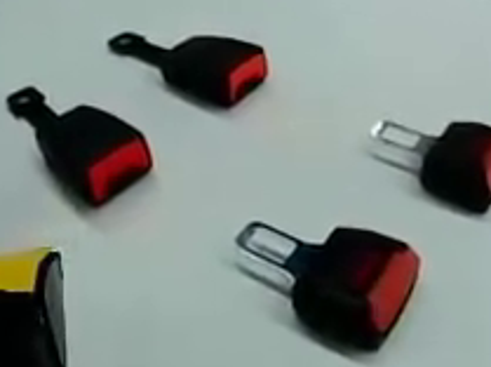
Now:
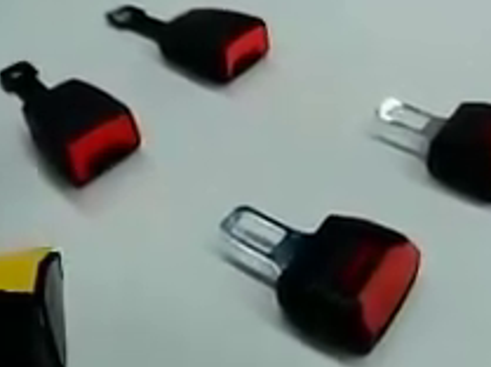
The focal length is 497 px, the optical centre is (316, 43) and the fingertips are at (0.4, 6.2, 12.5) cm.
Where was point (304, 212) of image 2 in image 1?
[312, 226]
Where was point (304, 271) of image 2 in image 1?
[315, 278]
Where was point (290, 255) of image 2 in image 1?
[302, 265]
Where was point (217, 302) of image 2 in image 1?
[233, 310]
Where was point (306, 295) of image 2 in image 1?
[319, 299]
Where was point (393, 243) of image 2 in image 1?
[395, 250]
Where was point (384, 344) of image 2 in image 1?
[390, 342]
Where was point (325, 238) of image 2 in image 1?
[333, 248]
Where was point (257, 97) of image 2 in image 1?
[258, 120]
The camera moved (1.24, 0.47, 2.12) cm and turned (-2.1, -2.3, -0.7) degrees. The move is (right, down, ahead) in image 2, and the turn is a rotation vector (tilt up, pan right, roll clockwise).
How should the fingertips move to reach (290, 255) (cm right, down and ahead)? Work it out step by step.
In image 1: (302, 265)
Lens distortion: significant, but it mostly cancels in the depth
Corrected for the turn = (302, 265) rotated by (2.1, 2.3, 0.7) degrees = (319, 243)
Disparity in x = 319 − 290 = 29 px
Pixels from centre = 319 − 316 = 3 px
Depth = (focal length × move right − pixels from centre × move ahead) ÷ disparity = (497 × 1.24 − 3 × 2.12) ÷ 29 = (616.28 − 6.36) ÷ 29 = 609.92 ÷ 29 = 21.0 cm
Right of the camera ≈ -1.2 cm
Down from the camera ≈ 9.5 cm
From the fingertips = (right, down, depth) − fingertips = (-1.2, 9.5, 21.0) − (0.4, 6.2, 12.5) = (-1.6, 3.3, 8.5) cm
Between the fingers? no
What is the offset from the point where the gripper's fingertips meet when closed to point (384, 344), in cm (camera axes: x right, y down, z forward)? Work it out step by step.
In image 1: (390, 342)
Lens distortion: too large to triangulate
Depth by eye ≈ 18.1 cm
Right of the camera ≈ 2.9 cm
Down from the camera ≈ 12.7 cm
From the fingertips = (right, down, depth) − fingertips = (2.9, 12.7, 18.1) − (0.4, 6.2, 12.5) = (2.5, 6.5, 5.6) cm
Between the fingers? no
